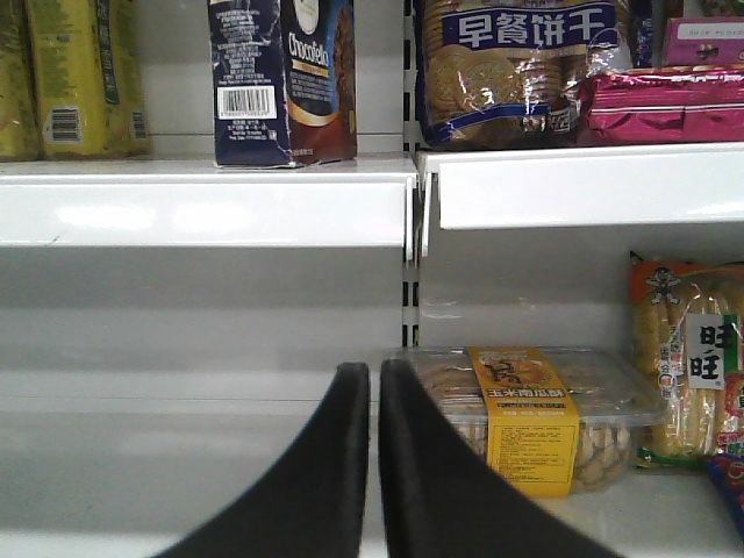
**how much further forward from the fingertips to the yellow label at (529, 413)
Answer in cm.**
Still 28.6 centimeters.

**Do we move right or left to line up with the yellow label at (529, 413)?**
Pretty sure it's right.

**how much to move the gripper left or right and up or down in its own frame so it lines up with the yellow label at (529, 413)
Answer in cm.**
Move 13.0 centimeters right and 21.0 centimeters down.

